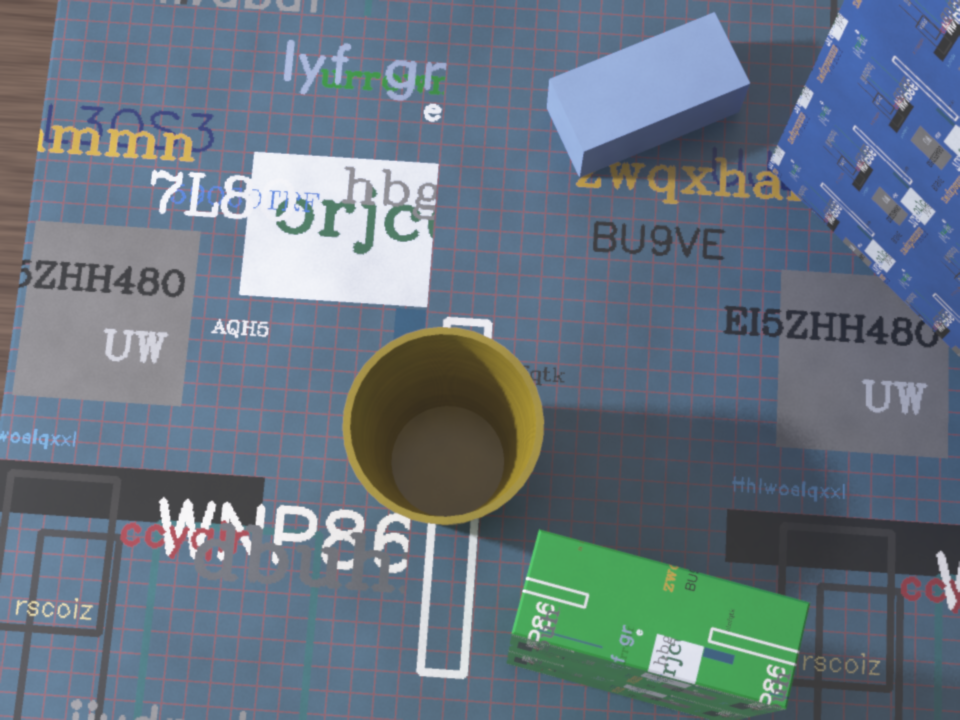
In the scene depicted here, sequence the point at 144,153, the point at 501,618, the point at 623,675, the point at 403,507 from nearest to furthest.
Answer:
the point at 623,675 → the point at 403,507 → the point at 501,618 → the point at 144,153

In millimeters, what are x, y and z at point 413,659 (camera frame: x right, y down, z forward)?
(-29, 130, 743)

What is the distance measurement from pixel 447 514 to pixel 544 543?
16.8cm

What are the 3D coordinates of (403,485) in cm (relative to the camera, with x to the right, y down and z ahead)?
(-3.4, 5.5, 75.6)

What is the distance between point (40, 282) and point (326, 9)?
0.19 meters

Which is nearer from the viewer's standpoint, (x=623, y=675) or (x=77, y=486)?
(x=623, y=675)

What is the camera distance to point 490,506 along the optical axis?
2.201 feet

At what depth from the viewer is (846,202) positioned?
2.463 ft

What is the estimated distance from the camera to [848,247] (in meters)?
0.79

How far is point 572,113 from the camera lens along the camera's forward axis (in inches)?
30.10

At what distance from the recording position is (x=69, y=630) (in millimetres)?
746

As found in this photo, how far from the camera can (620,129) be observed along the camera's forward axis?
763mm

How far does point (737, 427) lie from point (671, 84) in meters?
0.16

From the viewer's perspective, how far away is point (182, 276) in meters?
0.78

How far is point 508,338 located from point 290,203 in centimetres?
11.9

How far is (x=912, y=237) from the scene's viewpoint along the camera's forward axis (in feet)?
2.37

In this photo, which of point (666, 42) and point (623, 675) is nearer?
point (623, 675)

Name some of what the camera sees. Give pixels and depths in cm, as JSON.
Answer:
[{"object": "block", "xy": [647, 94], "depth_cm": 76.7}, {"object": "cup", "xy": [443, 425], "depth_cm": 76.3}]
